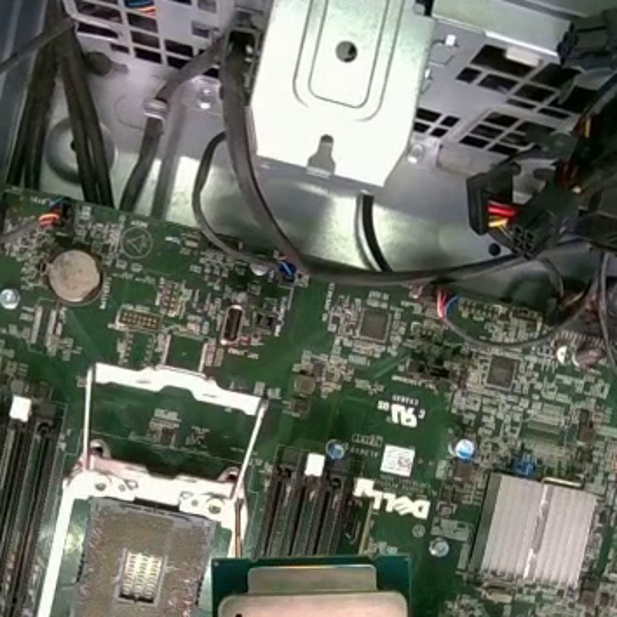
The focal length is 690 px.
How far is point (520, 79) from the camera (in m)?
0.228
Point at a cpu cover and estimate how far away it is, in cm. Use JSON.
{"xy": [182, 382], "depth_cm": 28.1}
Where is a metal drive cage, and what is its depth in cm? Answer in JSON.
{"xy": [332, 65], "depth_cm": 20.0}
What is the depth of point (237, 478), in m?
0.285
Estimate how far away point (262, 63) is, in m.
0.197
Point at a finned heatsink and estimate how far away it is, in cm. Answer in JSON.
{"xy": [537, 532], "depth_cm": 28.8}
